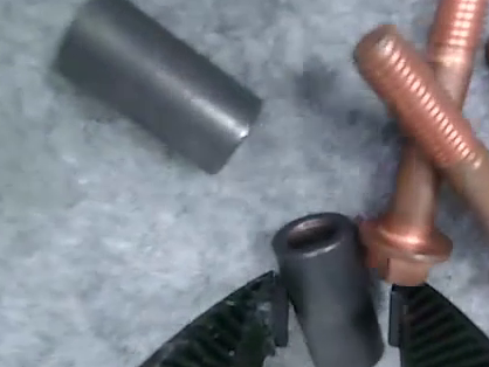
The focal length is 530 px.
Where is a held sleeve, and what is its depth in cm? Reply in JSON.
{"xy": [329, 295], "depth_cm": 12.3}
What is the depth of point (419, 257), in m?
0.116
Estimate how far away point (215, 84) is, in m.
0.100
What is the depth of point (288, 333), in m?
0.127
